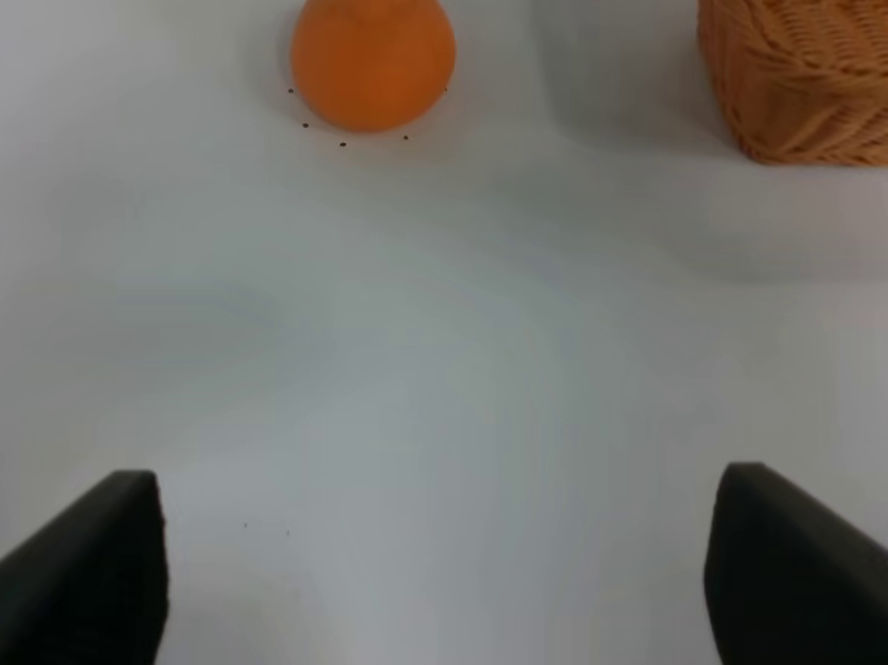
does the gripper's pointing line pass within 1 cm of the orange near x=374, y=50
Nope.
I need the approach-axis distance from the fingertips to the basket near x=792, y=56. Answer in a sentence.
The axial distance from the jaws to the basket near x=792, y=56 is 30.5 cm.
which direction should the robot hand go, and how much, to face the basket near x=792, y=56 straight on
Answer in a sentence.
The horizontal and vertical correction to target the basket near x=792, y=56 is 16.1 cm right and 2.1 cm up.
